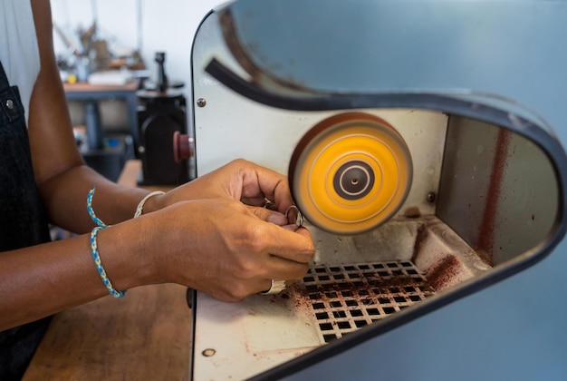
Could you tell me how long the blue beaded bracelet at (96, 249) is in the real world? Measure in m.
0.077
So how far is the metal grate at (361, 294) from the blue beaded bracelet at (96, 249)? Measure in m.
0.204
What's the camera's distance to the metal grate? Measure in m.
0.554
